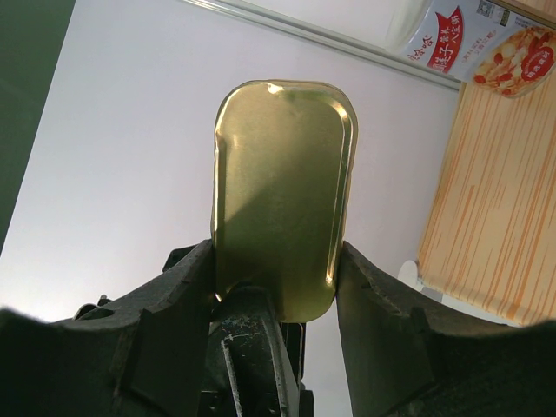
Question: What is the true length of the gold tin @ <284, 149>, not its size in pixels? Use metres.
Answer: 0.086 meters

Question: teleop here, will the gold tin @ <284, 149> fit between the pads at 0.072 meters open? Return a boolean.
Answer: true

Question: Need depth of the gold tin @ <284, 149> from the camera. Use metres.
Answer: 0.115 meters

